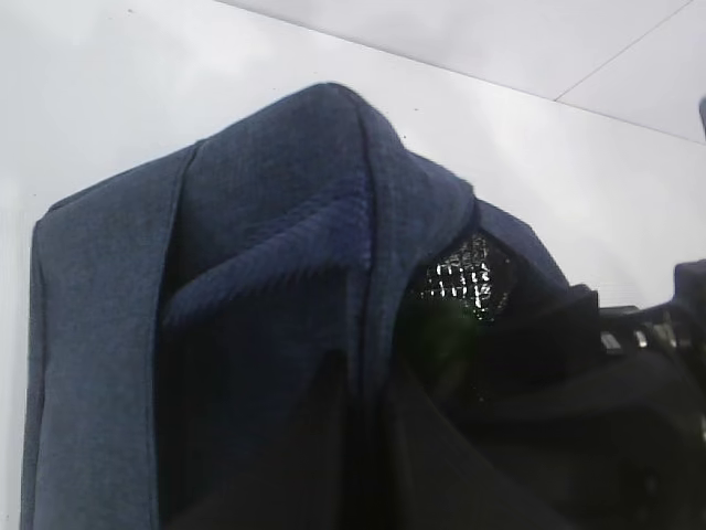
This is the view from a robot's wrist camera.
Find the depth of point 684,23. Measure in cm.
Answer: It's roughly 52.8 cm from the lens.
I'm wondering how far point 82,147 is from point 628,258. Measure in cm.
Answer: ~53.1 cm
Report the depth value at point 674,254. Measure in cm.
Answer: Somewhere near 63.2 cm.
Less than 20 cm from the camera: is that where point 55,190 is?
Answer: No.
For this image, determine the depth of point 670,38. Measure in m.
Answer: The depth is 0.547 m.
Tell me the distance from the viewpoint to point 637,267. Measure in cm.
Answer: Depth: 58.9 cm.
